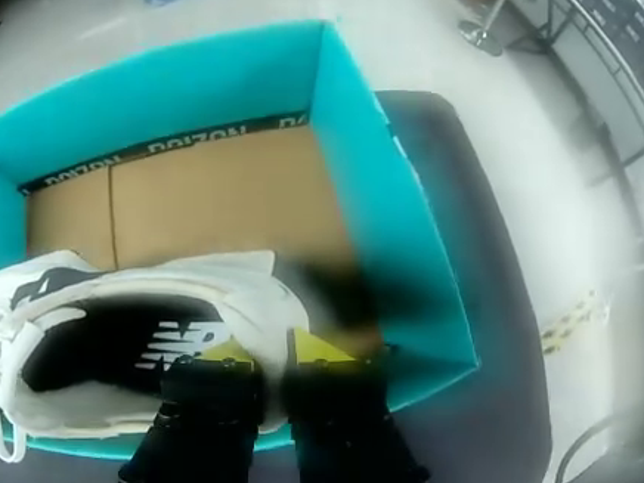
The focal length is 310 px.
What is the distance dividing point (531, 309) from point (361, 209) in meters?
0.290

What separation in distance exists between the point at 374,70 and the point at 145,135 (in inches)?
55.48

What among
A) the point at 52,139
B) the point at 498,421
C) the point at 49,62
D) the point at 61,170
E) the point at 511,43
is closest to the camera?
the point at 52,139

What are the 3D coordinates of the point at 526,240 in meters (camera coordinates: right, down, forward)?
(0.989, 0.016, 1.266)

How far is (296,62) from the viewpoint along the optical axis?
0.830 feet

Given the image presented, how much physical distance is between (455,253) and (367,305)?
0.128m

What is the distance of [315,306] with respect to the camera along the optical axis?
0.999 ft

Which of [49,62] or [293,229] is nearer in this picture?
[293,229]

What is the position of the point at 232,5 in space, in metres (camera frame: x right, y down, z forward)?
(-0.482, -1.384, 1.389)

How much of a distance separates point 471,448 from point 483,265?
234 mm

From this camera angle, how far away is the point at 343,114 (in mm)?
255

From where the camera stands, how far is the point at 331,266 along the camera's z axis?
0.316 meters

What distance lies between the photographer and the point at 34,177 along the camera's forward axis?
25.3 cm

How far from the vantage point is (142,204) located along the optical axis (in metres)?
0.300

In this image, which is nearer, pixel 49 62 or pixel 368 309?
pixel 368 309

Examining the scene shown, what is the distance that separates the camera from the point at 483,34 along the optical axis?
1.597 m

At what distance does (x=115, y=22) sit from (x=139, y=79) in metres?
1.957

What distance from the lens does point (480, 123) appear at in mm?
1407

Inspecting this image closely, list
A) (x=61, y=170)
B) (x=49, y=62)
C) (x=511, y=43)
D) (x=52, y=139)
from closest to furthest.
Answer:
(x=52, y=139), (x=61, y=170), (x=49, y=62), (x=511, y=43)

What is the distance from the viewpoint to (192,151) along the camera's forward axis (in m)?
0.323

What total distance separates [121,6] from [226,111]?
2.120 meters

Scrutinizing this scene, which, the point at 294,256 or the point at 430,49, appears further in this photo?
the point at 430,49

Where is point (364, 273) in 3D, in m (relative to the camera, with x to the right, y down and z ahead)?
(0.043, 0.033, 0.318)
